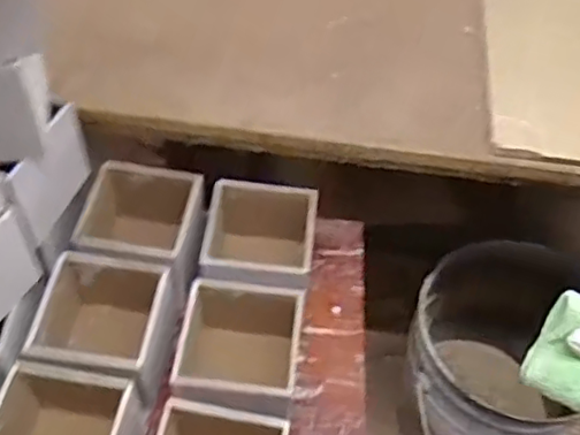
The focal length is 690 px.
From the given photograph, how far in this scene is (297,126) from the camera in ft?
2.383

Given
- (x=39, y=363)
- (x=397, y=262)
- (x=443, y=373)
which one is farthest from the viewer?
(x=397, y=262)

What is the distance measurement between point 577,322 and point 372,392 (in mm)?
899

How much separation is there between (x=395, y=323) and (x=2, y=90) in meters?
0.913

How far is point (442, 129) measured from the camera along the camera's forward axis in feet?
2.423

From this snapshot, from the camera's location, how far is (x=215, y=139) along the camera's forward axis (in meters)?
0.742

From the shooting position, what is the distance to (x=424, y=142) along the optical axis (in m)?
0.728

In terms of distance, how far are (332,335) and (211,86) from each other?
1.013 feet

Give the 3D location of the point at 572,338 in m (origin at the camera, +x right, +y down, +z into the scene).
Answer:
(0.192, 0.082, 0.464)

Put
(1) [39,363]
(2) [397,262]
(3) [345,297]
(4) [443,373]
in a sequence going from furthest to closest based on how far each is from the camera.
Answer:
(2) [397,262] > (4) [443,373] > (3) [345,297] > (1) [39,363]

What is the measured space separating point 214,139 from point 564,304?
0.405m

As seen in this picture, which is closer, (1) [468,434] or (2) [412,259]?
(1) [468,434]

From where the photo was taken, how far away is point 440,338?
1.339 m

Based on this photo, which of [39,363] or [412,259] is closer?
[39,363]

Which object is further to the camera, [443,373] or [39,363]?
[443,373]

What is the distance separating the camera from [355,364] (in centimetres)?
76.7

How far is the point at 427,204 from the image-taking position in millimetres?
1355

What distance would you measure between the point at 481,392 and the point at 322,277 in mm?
618

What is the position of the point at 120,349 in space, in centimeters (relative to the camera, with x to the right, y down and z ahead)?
(-18.7, 14.6, 76.7)

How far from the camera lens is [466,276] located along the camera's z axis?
3.881 ft

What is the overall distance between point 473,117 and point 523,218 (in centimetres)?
66.1

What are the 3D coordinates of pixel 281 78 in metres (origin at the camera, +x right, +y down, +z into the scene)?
(-0.010, -0.155, 0.771)

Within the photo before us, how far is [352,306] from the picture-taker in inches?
31.90
